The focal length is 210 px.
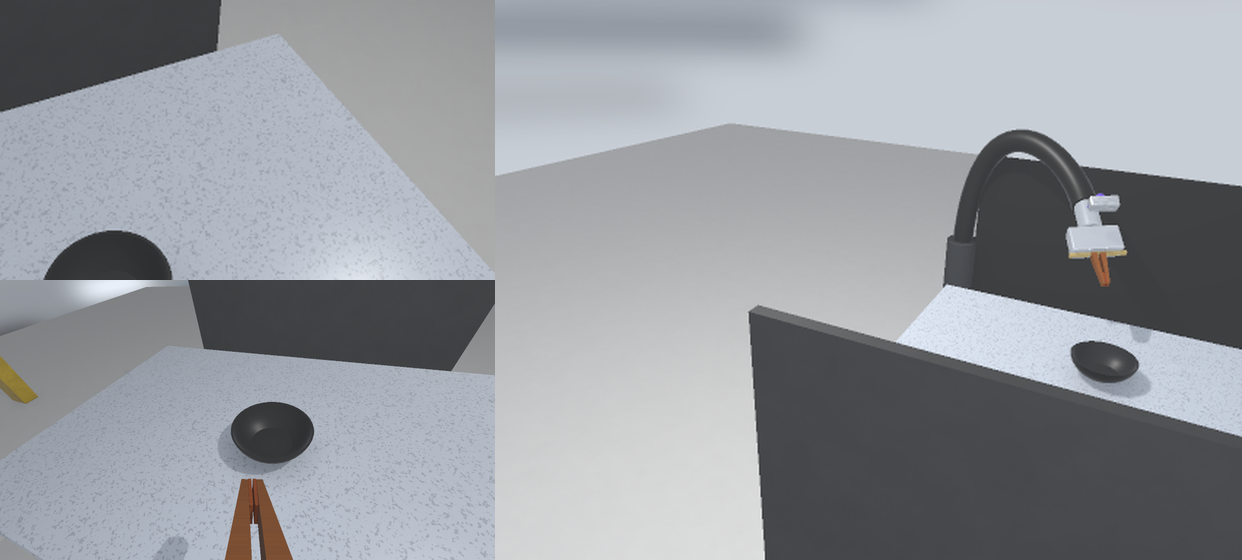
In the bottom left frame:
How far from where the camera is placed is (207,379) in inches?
19.67

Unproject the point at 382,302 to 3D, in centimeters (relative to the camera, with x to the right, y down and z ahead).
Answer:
(36.8, -32.1, 57.1)

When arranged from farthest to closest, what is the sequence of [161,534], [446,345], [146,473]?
[446,345]
[146,473]
[161,534]

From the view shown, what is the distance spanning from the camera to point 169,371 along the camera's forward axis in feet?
1.77

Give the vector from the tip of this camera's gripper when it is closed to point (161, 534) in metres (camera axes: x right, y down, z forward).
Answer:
(-0.105, 0.087, 0.099)

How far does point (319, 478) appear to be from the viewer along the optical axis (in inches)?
11.16

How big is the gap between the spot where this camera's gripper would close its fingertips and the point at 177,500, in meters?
0.17

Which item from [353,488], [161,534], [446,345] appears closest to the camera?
[161,534]

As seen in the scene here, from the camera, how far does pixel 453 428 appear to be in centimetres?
32.7

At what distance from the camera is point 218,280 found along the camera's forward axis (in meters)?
0.68

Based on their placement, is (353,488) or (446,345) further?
(446,345)

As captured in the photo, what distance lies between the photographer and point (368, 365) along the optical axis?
48.3 centimetres

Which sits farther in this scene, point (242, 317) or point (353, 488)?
point (242, 317)

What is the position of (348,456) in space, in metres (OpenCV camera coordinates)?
(0.147, 0.053, 0.305)

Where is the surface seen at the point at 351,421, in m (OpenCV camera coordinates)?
(0.177, 0.003, 0.356)

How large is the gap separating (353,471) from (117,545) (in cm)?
30.8

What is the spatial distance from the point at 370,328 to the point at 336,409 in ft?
1.32

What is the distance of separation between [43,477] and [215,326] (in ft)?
2.23

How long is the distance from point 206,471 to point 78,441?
25.5cm

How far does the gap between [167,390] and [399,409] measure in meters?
0.47

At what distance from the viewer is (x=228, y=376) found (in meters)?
0.50

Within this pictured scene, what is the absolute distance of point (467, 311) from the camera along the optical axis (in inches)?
20.61

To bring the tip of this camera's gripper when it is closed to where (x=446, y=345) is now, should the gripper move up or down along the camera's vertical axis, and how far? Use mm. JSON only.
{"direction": "up", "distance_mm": 255}

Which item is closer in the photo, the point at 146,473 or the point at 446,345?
the point at 146,473

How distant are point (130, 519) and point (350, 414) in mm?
371

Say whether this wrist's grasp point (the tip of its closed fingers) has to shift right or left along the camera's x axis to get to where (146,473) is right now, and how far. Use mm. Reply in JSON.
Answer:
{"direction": "left", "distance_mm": 153}

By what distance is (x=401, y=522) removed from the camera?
0.23 m
